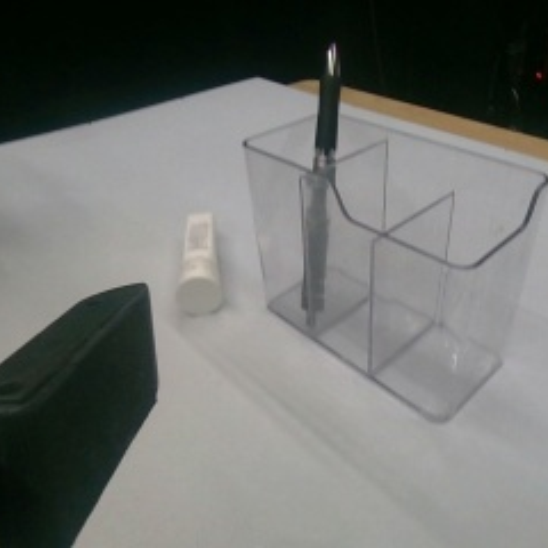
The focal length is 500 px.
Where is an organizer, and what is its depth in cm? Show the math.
Position in the image: (405, 192)
Opposite edges: (256, 231), (518, 303)
Size in pixels = sqrt((518 - 256)^2 + (303 - 231)^2) = 272 px
Actual size: about 13.2 cm
Distance = focal length * actual size / size in pixels = 500 * 13.2 / 272 = 24.3 cm
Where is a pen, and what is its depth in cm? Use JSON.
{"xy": [327, 115], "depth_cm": 25.7}
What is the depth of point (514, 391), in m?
0.24
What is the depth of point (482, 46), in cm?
150.7
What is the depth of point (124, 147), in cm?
51.7
